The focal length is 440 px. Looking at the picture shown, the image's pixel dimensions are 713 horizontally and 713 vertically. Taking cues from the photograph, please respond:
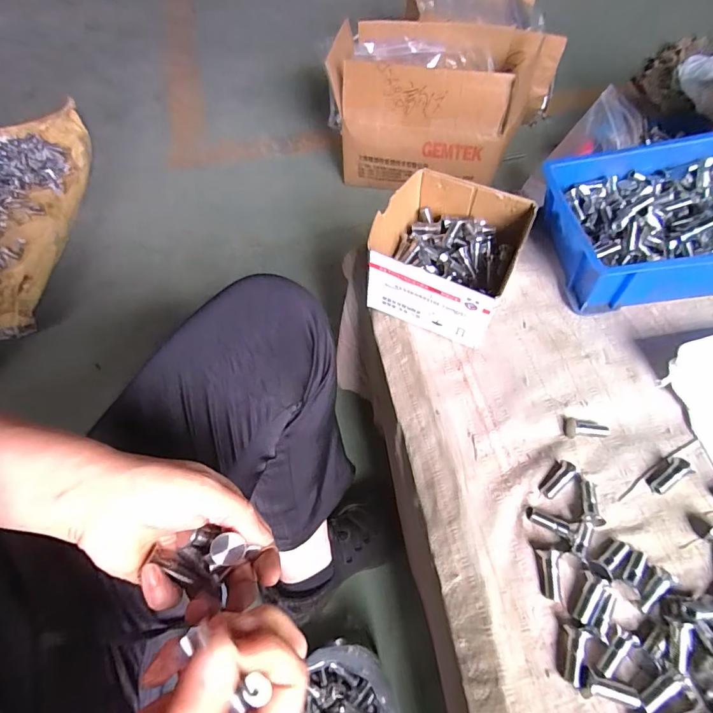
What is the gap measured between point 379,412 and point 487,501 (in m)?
0.31

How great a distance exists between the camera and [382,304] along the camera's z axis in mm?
471

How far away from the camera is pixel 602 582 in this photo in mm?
331

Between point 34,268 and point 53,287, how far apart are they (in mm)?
105

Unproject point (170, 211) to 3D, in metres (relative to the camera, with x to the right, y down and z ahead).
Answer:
(-0.448, -0.350, 1.058)

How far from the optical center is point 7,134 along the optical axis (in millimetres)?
1222

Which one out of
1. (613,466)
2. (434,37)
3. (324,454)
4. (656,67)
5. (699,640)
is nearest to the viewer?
(699,640)

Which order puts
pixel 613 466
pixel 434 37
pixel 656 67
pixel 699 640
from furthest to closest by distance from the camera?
1. pixel 656 67
2. pixel 434 37
3. pixel 613 466
4. pixel 699 640

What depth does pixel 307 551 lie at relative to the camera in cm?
51.6

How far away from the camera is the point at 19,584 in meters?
0.28

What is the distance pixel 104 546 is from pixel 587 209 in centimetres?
54.9

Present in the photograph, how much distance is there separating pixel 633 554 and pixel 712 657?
74 millimetres

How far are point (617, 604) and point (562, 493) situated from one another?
3.37 inches

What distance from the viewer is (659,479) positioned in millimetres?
377

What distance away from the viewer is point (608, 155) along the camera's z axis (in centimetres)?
49.5

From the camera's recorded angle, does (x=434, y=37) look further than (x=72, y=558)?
Yes

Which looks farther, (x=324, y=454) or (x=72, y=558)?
(x=324, y=454)

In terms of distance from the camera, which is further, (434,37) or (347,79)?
(434,37)

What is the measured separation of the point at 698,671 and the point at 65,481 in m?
0.44

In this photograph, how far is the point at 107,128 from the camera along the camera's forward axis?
1312 millimetres

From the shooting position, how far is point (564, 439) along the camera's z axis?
40.9cm

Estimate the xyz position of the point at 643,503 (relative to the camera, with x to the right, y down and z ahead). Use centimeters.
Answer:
(24.4, 12.4, 37.3)

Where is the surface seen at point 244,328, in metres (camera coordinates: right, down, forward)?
(-0.095, -0.024, 0.374)
